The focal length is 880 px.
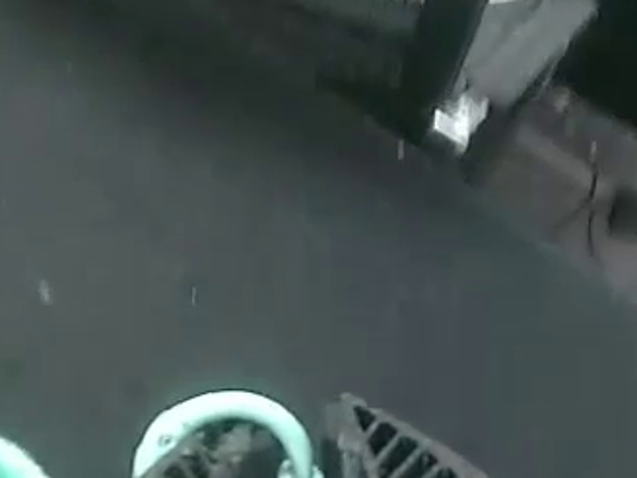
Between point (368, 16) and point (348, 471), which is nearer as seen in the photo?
point (348, 471)

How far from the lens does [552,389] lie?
1.272ft

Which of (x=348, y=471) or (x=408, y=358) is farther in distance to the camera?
(x=408, y=358)

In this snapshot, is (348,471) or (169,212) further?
(169,212)

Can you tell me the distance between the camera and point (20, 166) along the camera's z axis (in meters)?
0.391

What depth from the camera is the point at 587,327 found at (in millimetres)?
415

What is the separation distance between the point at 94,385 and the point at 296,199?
0.132 m

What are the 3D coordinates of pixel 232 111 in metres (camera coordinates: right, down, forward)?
(-0.042, -0.062, 0.443)

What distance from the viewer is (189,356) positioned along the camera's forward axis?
35.5 centimetres

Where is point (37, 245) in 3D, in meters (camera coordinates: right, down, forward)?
(-0.113, 0.003, 0.369)

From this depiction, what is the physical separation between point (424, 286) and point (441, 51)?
0.786ft

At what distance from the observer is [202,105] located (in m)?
0.440

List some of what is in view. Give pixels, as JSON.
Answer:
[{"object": "teal ring", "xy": [232, 403]}]

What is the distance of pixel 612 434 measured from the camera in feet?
1.252

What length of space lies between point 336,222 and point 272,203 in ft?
0.102

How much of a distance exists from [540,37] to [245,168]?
45.7 cm

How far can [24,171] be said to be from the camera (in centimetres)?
39.0

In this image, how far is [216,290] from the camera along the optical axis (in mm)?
377
